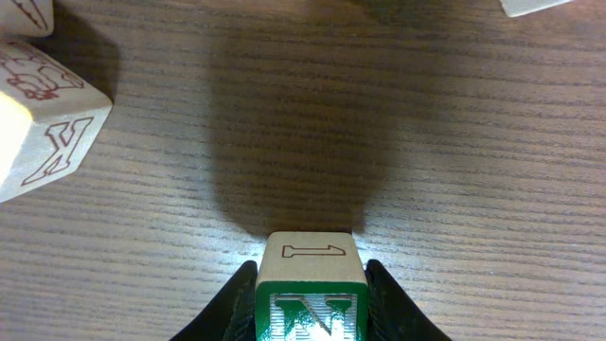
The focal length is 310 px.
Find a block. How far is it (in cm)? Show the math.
Pixel: (312, 285)
Edge pixels: (256, 286), (367, 286)
Apparent span = 367 − 256 = 111 px
True span ≈ 2.7 cm
Distance = focal length × true span ÷ apparent span = 310 × 2.7 ÷ 111 = 7.5 cm
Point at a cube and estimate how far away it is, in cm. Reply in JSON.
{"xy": [28, 17], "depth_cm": 8.1}
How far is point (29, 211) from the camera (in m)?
0.105
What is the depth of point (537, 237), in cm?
11.0
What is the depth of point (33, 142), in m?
0.071
